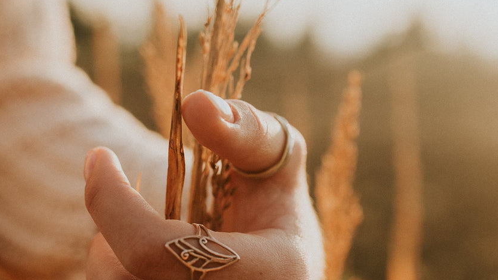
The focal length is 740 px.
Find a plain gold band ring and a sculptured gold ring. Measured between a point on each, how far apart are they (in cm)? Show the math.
Plain gold band ring: pixel (282, 160), depth ≈ 23.8 cm
Sculptured gold ring: pixel (200, 255), depth ≈ 19.1 cm
Difference across the image ≈ 3.4 cm
Depth difference = 23.8 - 19.1 = 4.7 cm
Total distance = sqrt(difference across the image^2 + depth difference^2) = sqrt(3.4^2 + 4.7^2) = 5.8 cm
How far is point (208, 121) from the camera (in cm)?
19.6
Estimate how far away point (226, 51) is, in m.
0.199
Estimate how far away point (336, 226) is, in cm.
31.0
